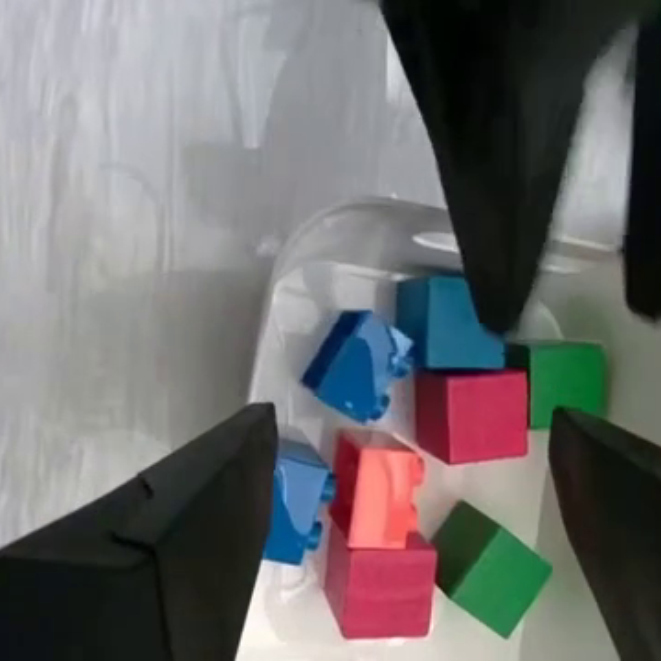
[request] Which sideways direction, as seen in the image, moves the gripper away from the blue cube at 437,320?
A: left B: right
[reply] A
[request] Does the gripper undershoot the red cube at 469,403 with its fingertips when it advances 33 millimetres in its pointing direction?
A: No B: Yes
[reply] B
[request] Moving left or right — which one takes the gripper toward the green cube at 491,570?
A: left B: right
[reply] B
[request] Say the robot moves its gripper 40 millimetres forward in the direction it's pointing. Would the fingertips end up past where they'd be level with the green cube at 491,570?
A: No B: Yes
[reply] A
